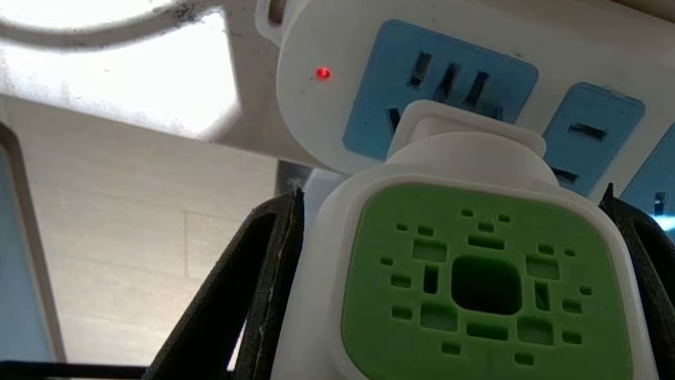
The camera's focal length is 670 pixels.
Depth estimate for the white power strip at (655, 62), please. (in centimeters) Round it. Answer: 13 centimeters.
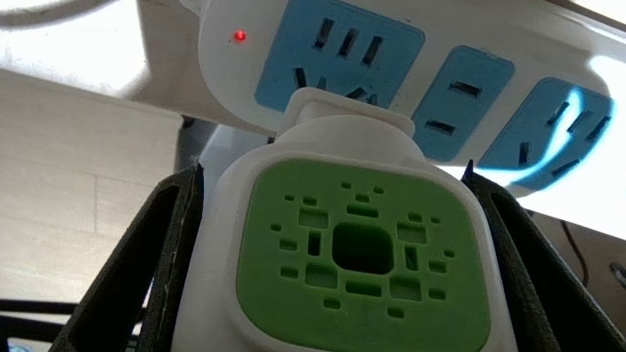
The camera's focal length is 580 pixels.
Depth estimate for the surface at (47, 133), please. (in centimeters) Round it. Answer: 126 centimeters.
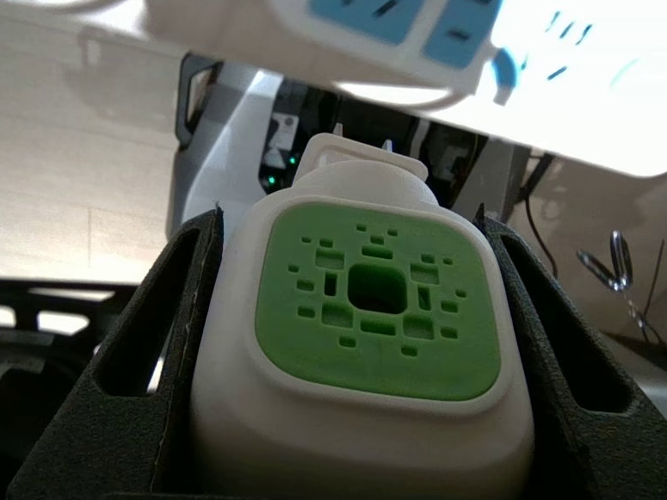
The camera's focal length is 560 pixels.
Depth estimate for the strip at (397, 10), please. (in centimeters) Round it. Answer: 18 centimeters.
